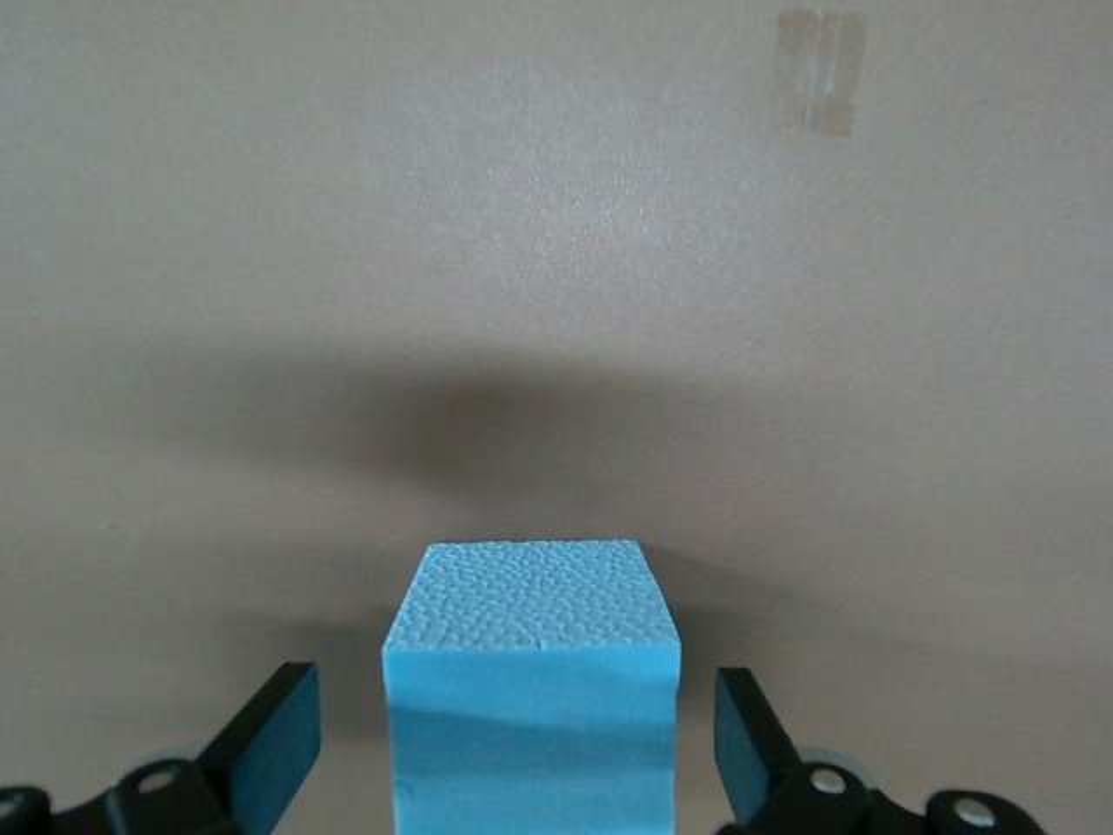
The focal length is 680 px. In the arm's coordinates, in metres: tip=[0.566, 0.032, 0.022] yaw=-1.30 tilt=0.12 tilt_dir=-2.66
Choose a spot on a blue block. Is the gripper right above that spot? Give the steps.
Blue block: pixel (531, 696)
Spot straight below the gripper: (519, 679)
Offset right in the image ≈ 0.004 m
Offset up in the image ≈ 0.019 m (measured in the arm's xy plane; from this camera angle, the point appears below the landing spot)
Image right, in the arm's axes = (cos(yaw), sin(yaw)) = (cos(-1.30), sin(-1.30)) = (0.267, -0.964)
Image up, in the arm's axes = (-sin(yaw), cos(yaw)) = (0.964, 0.267)
Move = offset right × image right + offset up × image up = 0.004 × (0.267, -0.964) + 0.019 × (0.964, 0.267) = (0.019, 0.001) m
Target = tip + move = (0.566, 0.032) + (0.019, 0.001) = (0.585, 0.033) m
Length of the move = √(0.019² + 0.001²) = 0.019 m
Lined up (within 0.02 m)? 0.019 < 0.02, so yes
